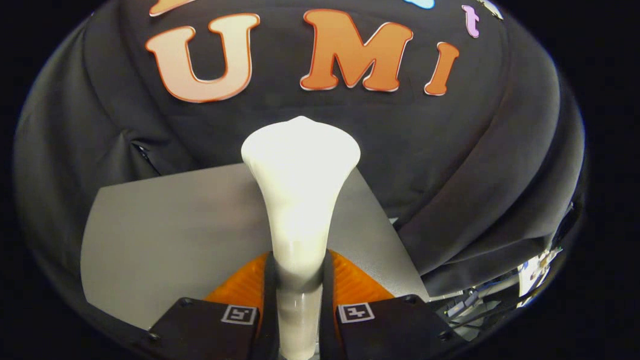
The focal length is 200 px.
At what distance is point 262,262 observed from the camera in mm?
117

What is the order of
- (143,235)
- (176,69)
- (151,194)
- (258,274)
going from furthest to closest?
(176,69)
(151,194)
(143,235)
(258,274)

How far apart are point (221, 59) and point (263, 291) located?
63.6cm

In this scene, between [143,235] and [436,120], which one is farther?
[436,120]

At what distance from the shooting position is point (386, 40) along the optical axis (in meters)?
0.445

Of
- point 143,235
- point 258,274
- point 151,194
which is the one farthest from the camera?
point 151,194

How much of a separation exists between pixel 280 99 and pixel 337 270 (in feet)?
2.004

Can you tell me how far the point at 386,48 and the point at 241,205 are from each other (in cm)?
66.9

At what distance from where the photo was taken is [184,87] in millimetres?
443

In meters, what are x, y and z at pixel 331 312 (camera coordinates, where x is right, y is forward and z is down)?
(0.007, 0.067, 0.068)

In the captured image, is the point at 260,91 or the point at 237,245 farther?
the point at 260,91

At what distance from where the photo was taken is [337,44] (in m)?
0.449

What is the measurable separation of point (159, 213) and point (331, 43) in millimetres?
637

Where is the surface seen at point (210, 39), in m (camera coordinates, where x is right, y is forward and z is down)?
(-0.304, 0.344, -0.470)

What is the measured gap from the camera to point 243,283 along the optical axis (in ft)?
0.289

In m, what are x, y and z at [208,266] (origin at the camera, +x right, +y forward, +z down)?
(-0.115, 0.163, 0.109)

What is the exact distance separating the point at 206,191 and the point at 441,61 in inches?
35.01

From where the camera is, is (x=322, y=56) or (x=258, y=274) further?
(x=322, y=56)

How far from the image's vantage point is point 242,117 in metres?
0.600

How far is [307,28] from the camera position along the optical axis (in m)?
0.392

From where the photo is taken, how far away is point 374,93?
23.93 inches

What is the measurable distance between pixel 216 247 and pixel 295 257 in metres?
0.121

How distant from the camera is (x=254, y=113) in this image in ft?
1.968
